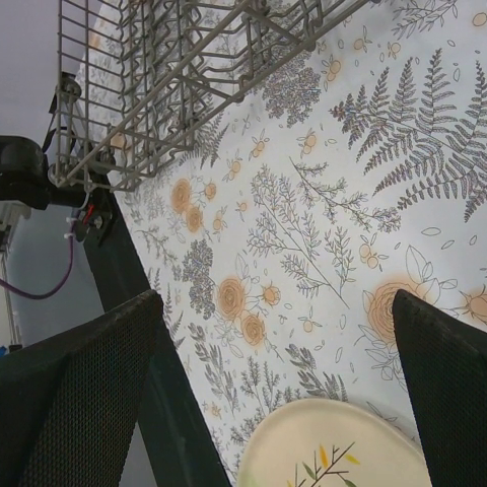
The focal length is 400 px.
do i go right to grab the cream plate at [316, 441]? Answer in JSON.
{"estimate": true}
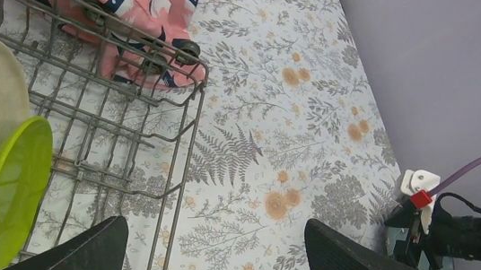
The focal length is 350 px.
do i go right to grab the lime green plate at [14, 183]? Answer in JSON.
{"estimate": false}
